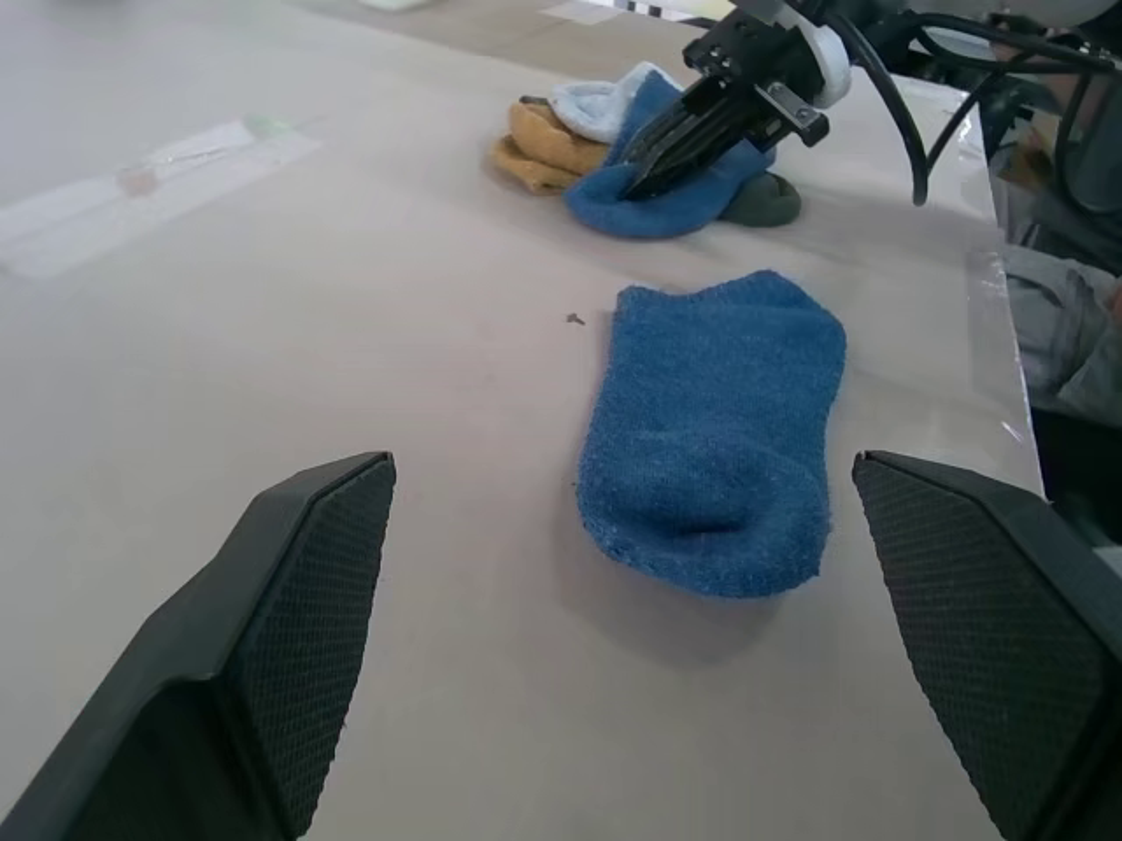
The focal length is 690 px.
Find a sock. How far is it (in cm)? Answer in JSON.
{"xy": [703, 459], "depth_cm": 20.4}
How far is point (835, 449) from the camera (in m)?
0.239
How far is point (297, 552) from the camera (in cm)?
6.9
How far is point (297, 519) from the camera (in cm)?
7.3
